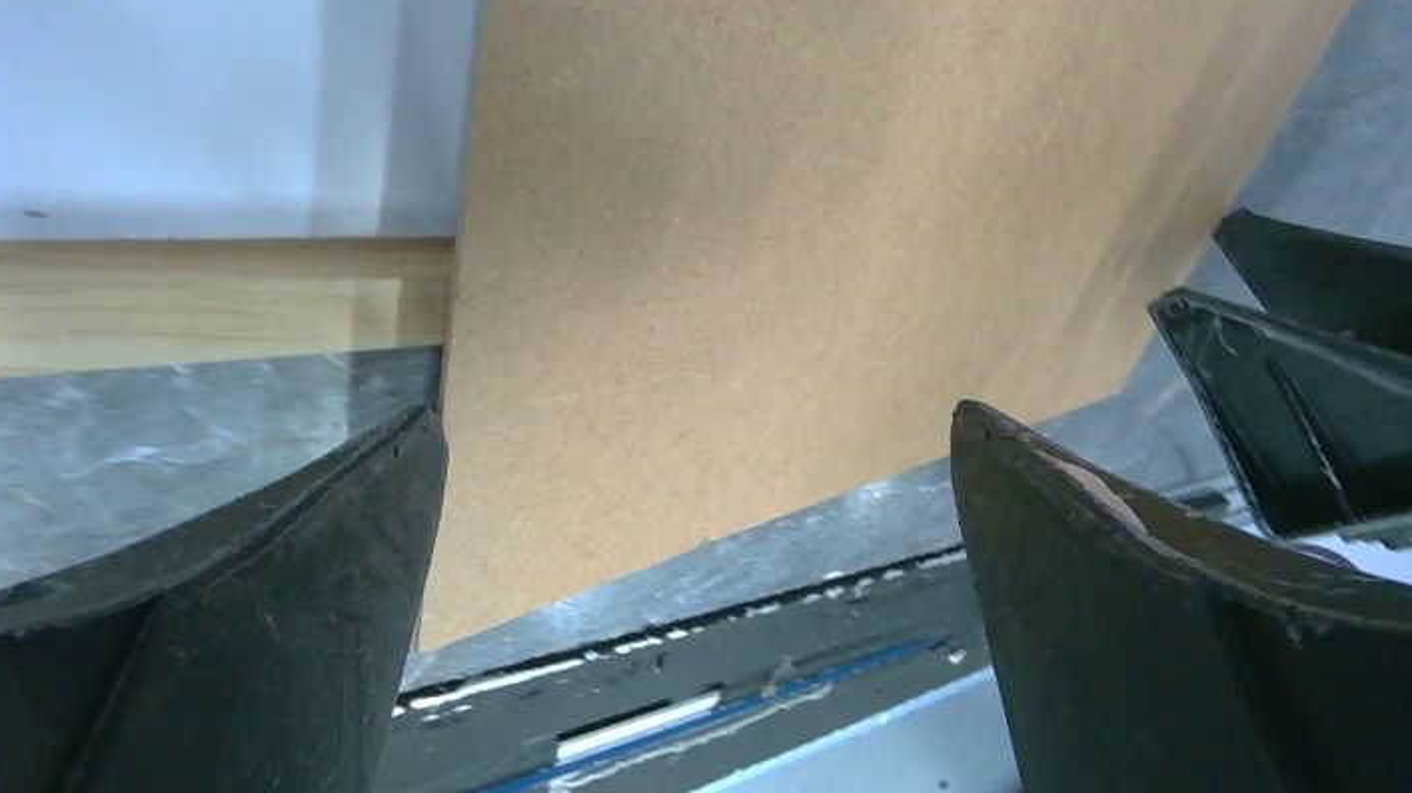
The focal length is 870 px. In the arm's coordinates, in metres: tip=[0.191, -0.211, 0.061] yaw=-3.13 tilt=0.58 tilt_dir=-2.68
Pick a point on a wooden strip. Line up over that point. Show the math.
Wooden strip: at (92, 304)
Where the gripper would land: (619, 331)
Gap right in the image ≈ -0.081 m
Gap up in the image ≈ 0.028 m
Image right, in the arm's axes = (cos(yaw), sin(yaw)) = (cos(-3.13), sin(-3.13)) = (-1.000, -0.012)
Image up, in the arm's axes = (-sin(yaw), cos(yaw)) = (0.012, -1.000)
Move = gap right × image right + gap up × image up = -0.081 × (-1.000, -0.012) + 0.028 × (0.012, -1.000) = (0.081, -0.027) m
New position = tip + move = (0.191, -0.211) + (0.081, -0.027) = (0.272, -0.238) m
Length of the move = √(0.081² + (-0.027)²) = 0.085 m
Lined up already (within 0.02 m)? 0.085 ≥ 0.02, so no
